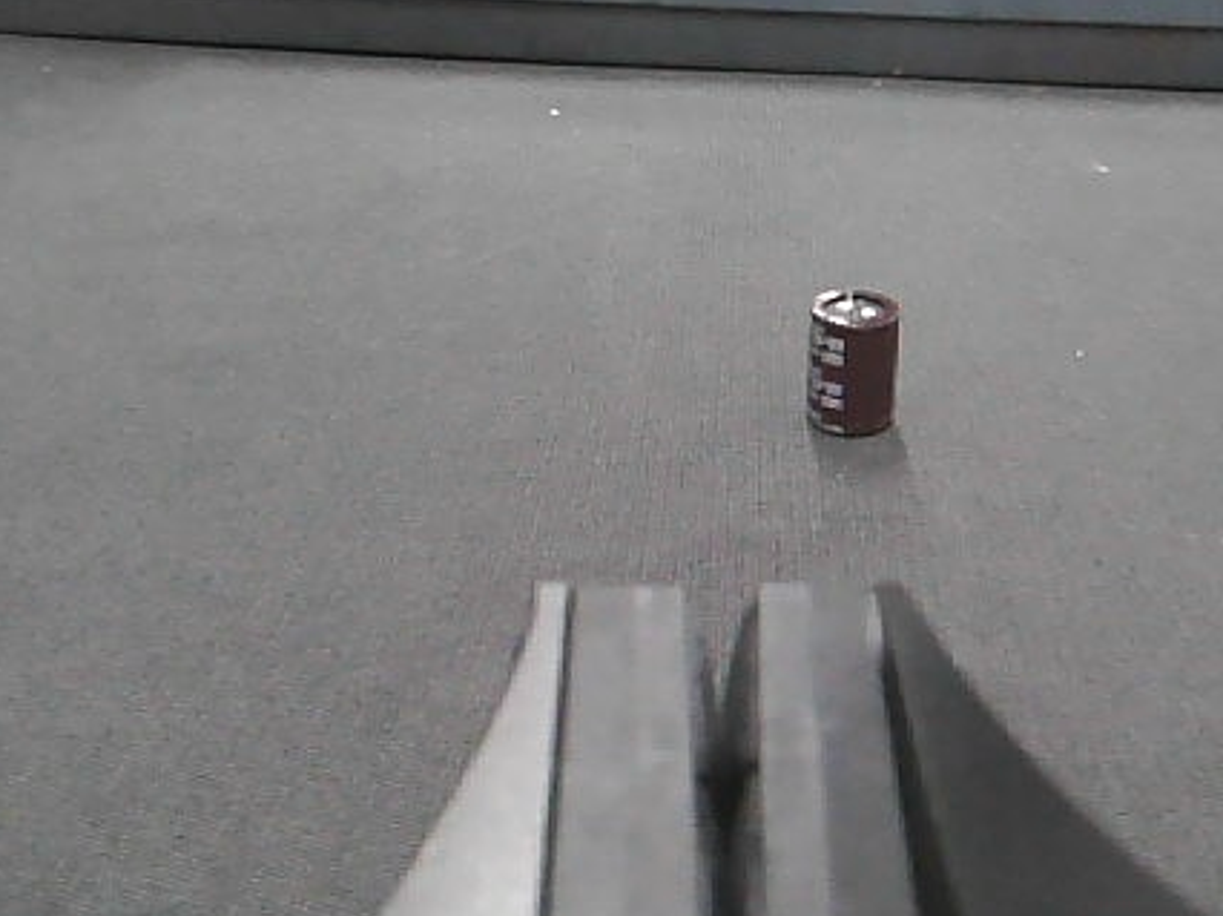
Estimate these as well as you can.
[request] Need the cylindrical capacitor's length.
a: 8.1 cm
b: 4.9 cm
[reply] b
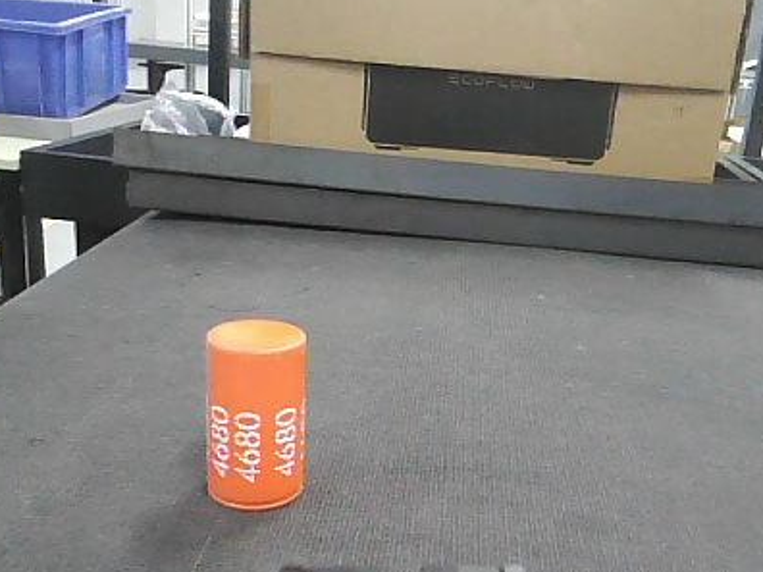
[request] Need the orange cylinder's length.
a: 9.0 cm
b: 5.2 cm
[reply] a
